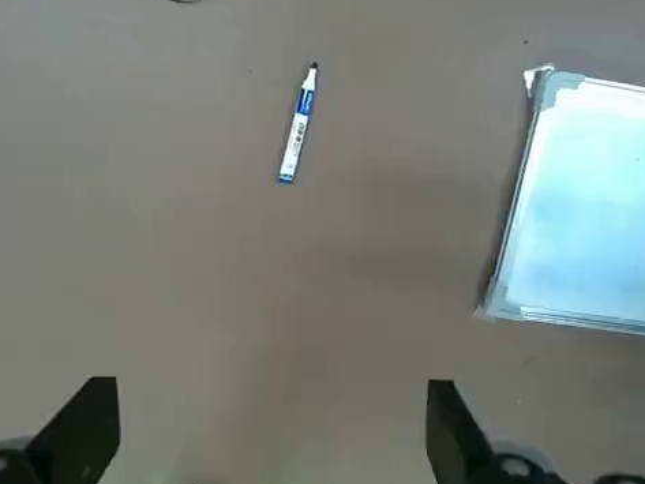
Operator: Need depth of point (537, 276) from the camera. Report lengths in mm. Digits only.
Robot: 653
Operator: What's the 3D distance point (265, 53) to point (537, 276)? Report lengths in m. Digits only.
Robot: 0.417
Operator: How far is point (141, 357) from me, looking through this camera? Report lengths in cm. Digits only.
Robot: 65.2
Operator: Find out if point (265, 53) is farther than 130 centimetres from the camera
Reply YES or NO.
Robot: NO.
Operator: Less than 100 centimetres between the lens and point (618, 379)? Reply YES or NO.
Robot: YES.
